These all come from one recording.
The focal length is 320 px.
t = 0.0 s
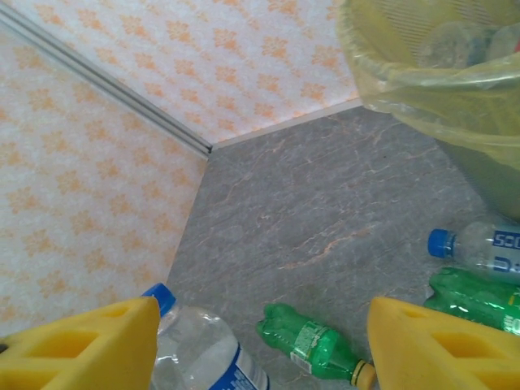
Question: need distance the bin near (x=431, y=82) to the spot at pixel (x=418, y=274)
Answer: Straight-line distance, the bin near (x=431, y=82) to the spot at pixel (x=418, y=274): 0.302 m.

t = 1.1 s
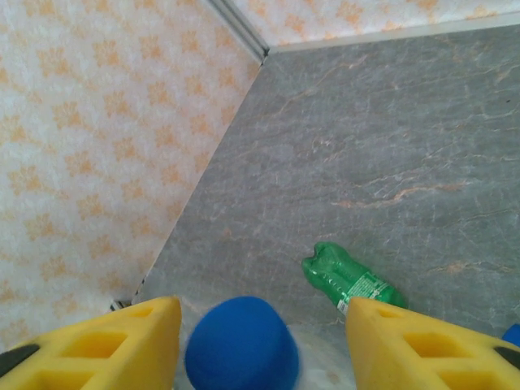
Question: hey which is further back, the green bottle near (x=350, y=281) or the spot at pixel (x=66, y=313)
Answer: For the green bottle near (x=350, y=281) versus the spot at pixel (x=66, y=313), the deeper object is the spot at pixel (x=66, y=313).

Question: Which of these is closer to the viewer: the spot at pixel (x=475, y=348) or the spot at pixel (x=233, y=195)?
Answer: Checking the spot at pixel (x=475, y=348) against the spot at pixel (x=233, y=195), the one with less depth is the spot at pixel (x=475, y=348).

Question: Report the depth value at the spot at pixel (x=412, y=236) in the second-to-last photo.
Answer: From where the picture was taken, the spot at pixel (x=412, y=236) in the second-to-last photo is about 0.419 m away.

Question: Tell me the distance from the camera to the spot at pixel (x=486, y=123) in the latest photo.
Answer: The spot at pixel (x=486, y=123) in the latest photo lies at roughly 0.394 m from the camera.

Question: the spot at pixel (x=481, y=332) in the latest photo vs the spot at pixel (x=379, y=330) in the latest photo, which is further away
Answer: Of the spot at pixel (x=481, y=332) in the latest photo and the spot at pixel (x=379, y=330) in the latest photo, the more remote from the camera is the spot at pixel (x=481, y=332) in the latest photo.

